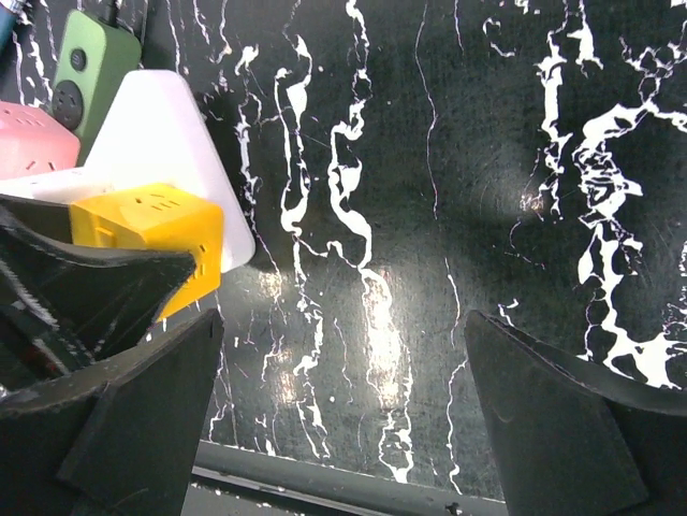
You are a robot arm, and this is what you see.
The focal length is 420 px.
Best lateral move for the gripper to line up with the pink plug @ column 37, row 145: left.
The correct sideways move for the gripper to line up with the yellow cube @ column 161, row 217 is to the left.
